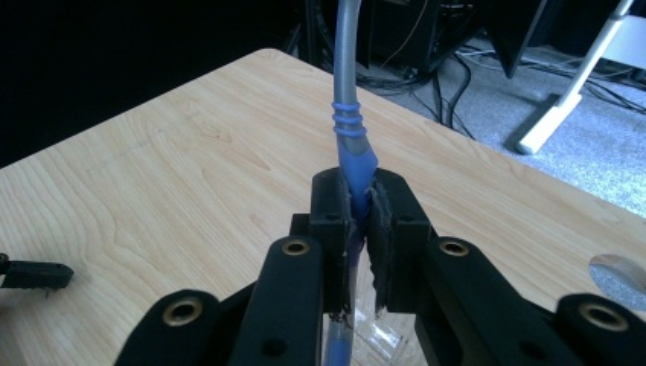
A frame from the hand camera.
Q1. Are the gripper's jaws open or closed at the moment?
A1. The jaws are mostly closed, pinched together near their tips.

Q2. From this vantage point, how far off is the spot @ (346, 84)? I need it in centimeters. Just the number.
A2. 9.2

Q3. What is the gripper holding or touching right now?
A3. It is holding a slender blue and grey object with raised rings around it.

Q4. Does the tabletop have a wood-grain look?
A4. Yes, it does.

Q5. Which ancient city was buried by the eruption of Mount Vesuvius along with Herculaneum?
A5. Pompeii was buried along with Herculaneum in AD 79.

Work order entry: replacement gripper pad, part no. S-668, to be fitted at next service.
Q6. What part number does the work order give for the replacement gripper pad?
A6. The part number is S-668.

